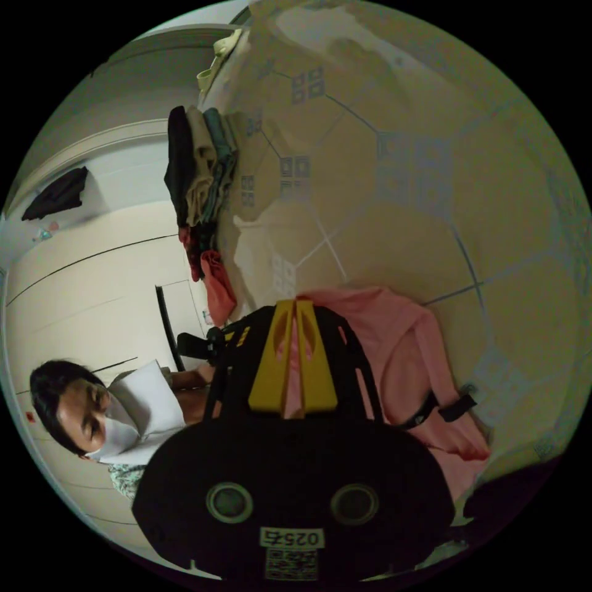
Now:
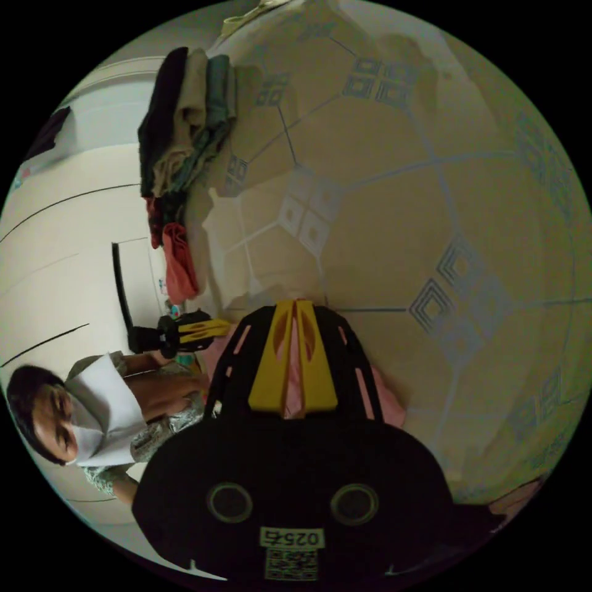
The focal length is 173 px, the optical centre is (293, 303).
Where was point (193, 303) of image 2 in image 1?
[234, 317]
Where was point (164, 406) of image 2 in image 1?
hidden
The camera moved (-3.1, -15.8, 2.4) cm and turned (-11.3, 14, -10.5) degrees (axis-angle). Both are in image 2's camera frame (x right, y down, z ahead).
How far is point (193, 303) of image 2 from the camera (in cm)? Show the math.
Match in image 1: (234, 317)
Lens distortion: too large to triangulate
Depth: about 72.0 cm
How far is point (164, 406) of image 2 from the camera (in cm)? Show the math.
Match in image 1: hidden, so can't triangulate
Depth: about 57.9 cm
